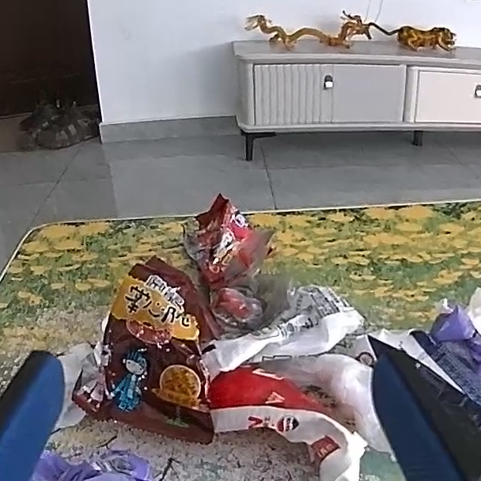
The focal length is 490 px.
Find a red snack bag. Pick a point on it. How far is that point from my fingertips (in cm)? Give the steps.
Where the fingertips would meet: pixel (218, 352), depth ≈ 13.1 cm
Red snack bag: pixel (153, 385), depth ≈ 28.0 cm
Forward = object depth - fingertip depth = 28.0 - 13.1 = 14.9 cm
Right of the fingertips ≈ -3.9 cm
Down from the fingertips ≈ 6.1 cm
Straight-line distance = sqrt(forward^2 + right^2 + down^2) = sqrt(14.9^2 + (-3.9)^2 + 6.1^2) = 16.6 cm
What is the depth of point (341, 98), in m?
1.70
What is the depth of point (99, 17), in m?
1.84
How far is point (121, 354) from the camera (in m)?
0.29
